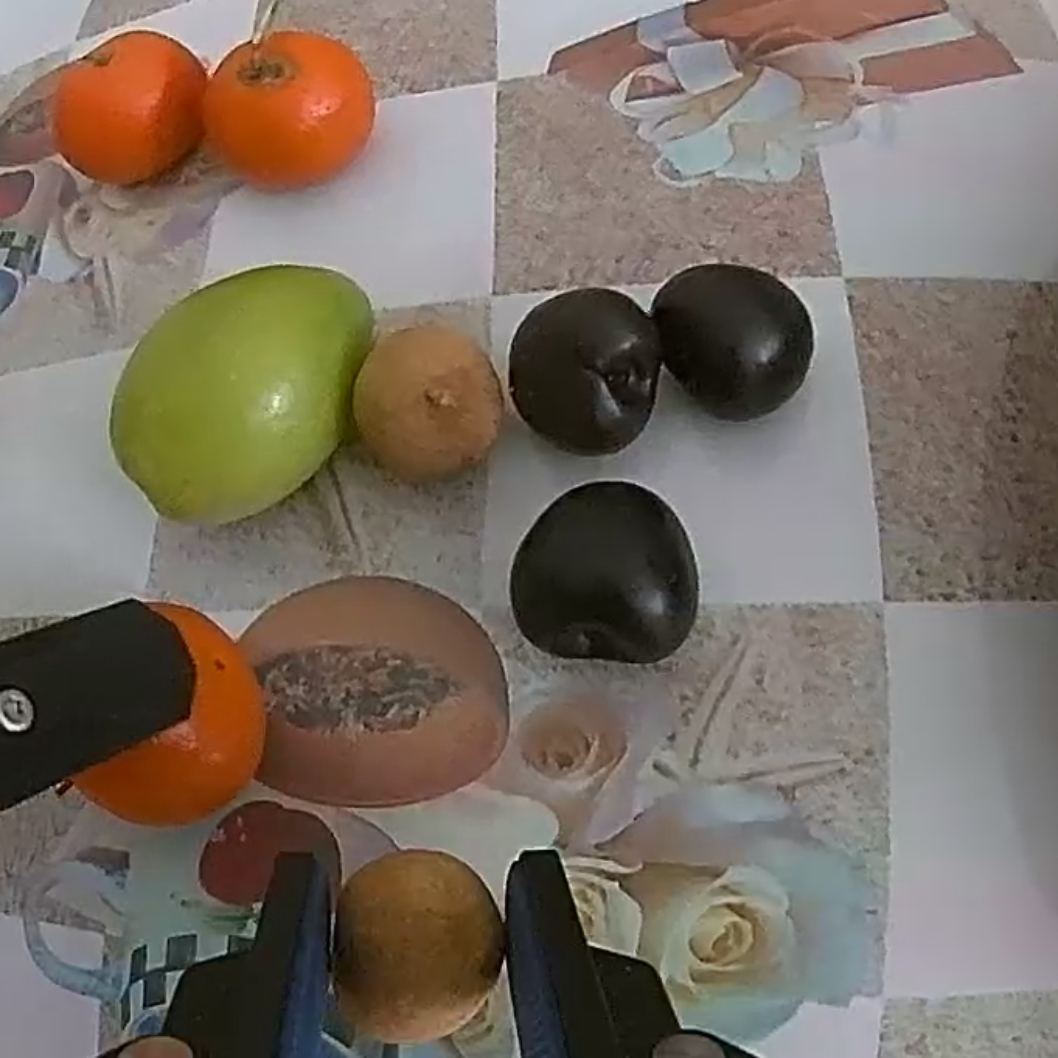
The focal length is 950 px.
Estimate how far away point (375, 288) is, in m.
0.182
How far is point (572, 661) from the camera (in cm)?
15.2
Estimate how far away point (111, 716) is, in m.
0.115
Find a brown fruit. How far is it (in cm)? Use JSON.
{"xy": [414, 925], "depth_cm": 11.7}
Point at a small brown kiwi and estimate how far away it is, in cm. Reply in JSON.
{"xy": [431, 398], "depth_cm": 14.7}
